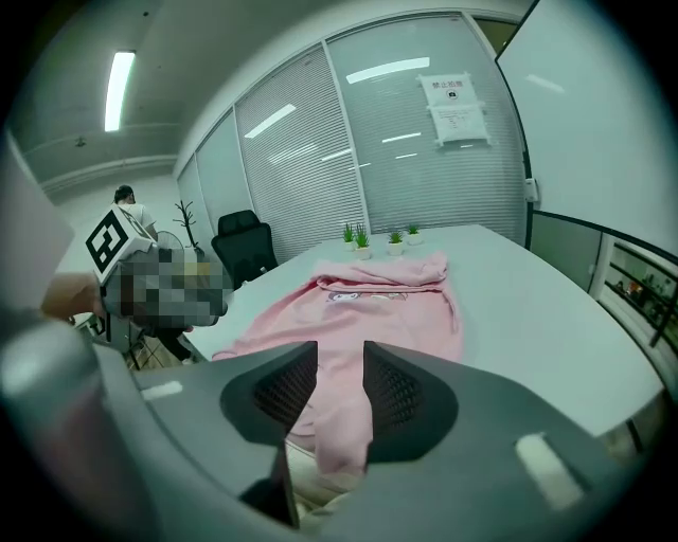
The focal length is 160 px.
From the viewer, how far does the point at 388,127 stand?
0.793m

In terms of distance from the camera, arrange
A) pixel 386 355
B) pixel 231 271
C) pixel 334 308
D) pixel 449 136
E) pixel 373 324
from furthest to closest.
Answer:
pixel 231 271, pixel 449 136, pixel 334 308, pixel 373 324, pixel 386 355

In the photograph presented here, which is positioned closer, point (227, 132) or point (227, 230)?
point (227, 230)

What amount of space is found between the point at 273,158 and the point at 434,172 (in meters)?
1.245

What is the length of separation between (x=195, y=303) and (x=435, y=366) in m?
0.214

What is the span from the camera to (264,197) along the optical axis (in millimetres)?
1368

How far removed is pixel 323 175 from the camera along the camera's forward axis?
1.074 meters

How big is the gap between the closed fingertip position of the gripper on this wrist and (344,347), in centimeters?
12.8

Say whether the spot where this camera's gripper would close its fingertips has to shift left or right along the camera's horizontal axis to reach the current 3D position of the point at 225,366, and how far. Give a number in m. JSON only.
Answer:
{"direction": "left", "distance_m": 0.039}

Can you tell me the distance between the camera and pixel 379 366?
8.6 centimetres

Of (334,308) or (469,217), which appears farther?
(469,217)

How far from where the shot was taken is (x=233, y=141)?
4.160 ft

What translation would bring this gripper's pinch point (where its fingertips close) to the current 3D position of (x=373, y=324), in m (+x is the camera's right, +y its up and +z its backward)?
(0.062, -0.042, -0.140)

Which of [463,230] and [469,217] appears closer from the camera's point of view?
[463,230]

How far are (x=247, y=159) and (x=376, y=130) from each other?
123.9 cm

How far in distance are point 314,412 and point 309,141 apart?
1.396 m

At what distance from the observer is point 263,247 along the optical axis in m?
1.347

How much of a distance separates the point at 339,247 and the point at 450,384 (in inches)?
33.42

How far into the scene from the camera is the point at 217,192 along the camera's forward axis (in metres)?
1.640

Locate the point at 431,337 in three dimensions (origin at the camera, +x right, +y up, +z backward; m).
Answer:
(0.128, -0.099, -0.193)

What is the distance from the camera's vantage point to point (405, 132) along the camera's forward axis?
77.0cm

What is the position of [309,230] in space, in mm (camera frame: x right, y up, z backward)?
(-242, 293, -1300)

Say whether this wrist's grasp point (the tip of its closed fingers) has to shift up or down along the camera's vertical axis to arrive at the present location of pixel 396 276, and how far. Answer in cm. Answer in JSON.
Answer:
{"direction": "up", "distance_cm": 2.8}

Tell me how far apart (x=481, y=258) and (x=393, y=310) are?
0.347 m

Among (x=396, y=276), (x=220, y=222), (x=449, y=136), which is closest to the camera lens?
(x=396, y=276)

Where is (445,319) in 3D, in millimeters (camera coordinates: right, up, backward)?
(165, -83, -216)

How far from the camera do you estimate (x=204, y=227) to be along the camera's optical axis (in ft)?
6.723
